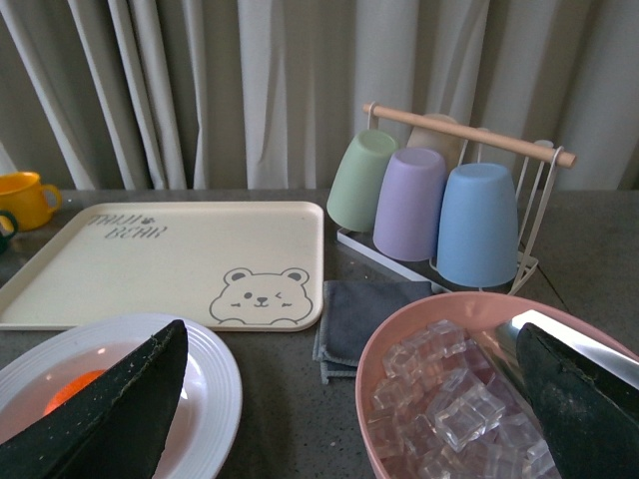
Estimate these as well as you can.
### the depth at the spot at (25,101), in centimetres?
I'd say 64.2 cm.

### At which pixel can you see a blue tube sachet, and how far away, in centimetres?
This photo doesn't show any blue tube sachet.

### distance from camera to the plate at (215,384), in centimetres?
The plate at (215,384) sits about 34.1 cm away.

